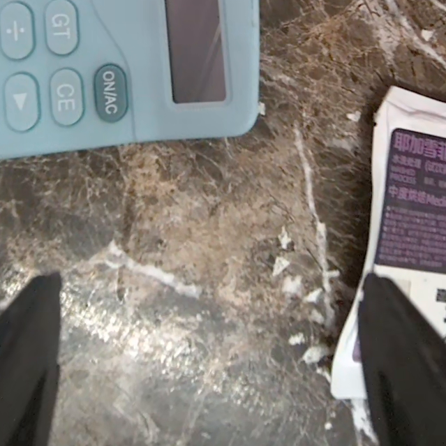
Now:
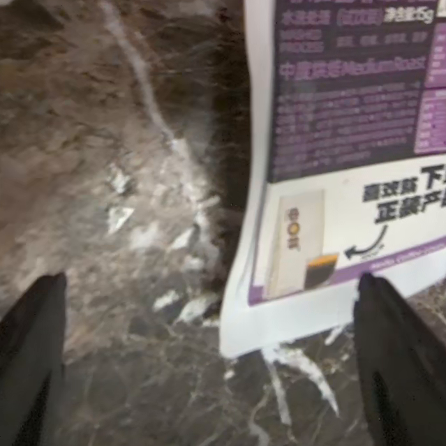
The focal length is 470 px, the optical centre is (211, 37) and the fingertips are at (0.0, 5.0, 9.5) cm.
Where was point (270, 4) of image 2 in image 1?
[386, 148]
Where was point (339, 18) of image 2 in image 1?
[426, 166]
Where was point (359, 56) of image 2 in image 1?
[437, 193]
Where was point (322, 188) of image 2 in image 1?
[409, 279]
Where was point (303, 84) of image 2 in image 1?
[402, 202]
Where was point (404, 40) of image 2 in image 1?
out of view
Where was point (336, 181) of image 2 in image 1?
[418, 277]
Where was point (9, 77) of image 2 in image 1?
[244, 159]
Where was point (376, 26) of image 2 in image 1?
out of view
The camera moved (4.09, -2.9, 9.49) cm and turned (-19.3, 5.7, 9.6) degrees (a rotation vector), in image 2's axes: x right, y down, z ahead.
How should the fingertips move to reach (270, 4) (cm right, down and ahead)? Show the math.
Same point in image 1: (386, 148)
Lens distortion: small
Corrected for the turn = (386, 148) rotated by (19.3, -5.7, -9.6) degrees = (335, -38)
Disparity in x = 335 - 270 = 65 px
Pixels from centre = 335 - 211 = 124 px
Depth = (focal length * move right - pixels from centre * move ahead) / disparity = (470 * 4.09 - 124 * 9.49) / 65 = (1922.3 - 1176.76) / 65 = 745.54 / 65 = 11.5 cm
Right of the camera = (x - centre x) * depth / focal length = (270 - 211) * 11.5 / 470 = 1.4 cm
Down from the camera = (y - centre y) * depth / focal length = (4 - 37) * 11.5 / 470 = -0.8 cm
Offset = (right, down, depth) - fingertips = (1.4, -0.8, 11.5) - (0.0, 5.0, 9.5) = (1.4, -5.8, 2.0) cm
Between the fingers? no
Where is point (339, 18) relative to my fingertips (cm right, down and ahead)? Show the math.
Same point in image 1: (426, 166)
Lens distortion: small, but non-square pixels can throw off triangulation
Depth: about 12.2 cm
Right of the camera = (x - centre x) * depth / focal length = (339 - 211) * 12.2 / 470 = 3.3 cm
Down from the camera = (y - centre y) * depth / focal length = (18 - 37) * 12.2 / 470 = -0.5 cm
Offset = (right, down, depth) - fingertips = (3.3, -0.5, 12.2) - (0.0, 5.0, 9.5) = (3.3, -5.5, 2.7) cm
Between the fingers? no
